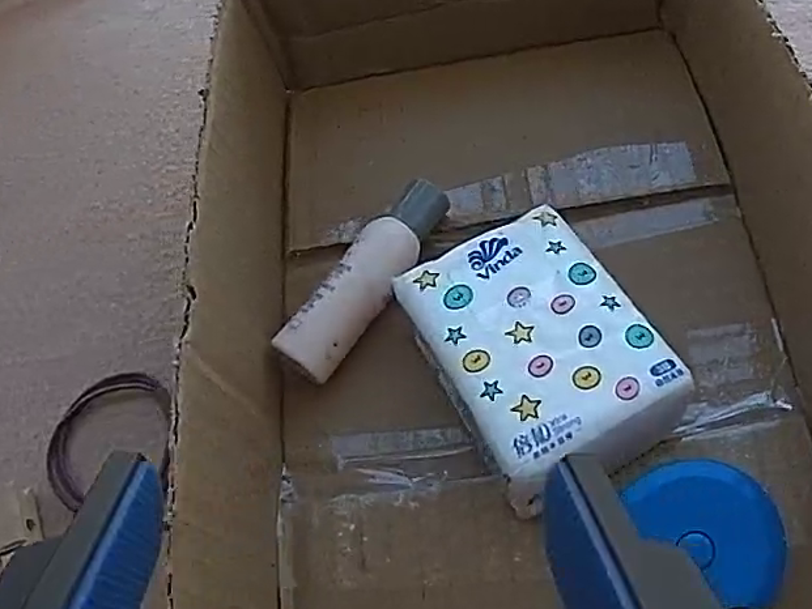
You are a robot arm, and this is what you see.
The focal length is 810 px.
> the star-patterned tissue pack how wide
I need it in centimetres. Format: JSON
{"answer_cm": 5.4}
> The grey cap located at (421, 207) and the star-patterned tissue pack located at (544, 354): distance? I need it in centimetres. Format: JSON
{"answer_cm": 7.2}
